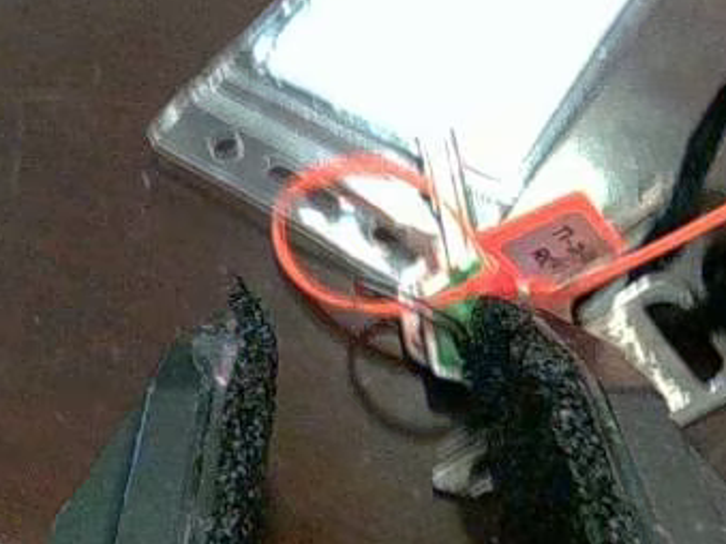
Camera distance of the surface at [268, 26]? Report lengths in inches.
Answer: Approximately 6.3 inches.
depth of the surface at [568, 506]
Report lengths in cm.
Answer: It's 7.9 centimetres away.
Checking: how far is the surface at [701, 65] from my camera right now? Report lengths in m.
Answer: I'd estimate 0.143 metres.
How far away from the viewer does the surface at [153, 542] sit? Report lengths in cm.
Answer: I'd estimate 7.2 centimetres.
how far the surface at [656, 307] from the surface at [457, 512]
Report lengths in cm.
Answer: Somewhere around 3.9 centimetres.
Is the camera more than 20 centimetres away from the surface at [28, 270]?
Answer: No.
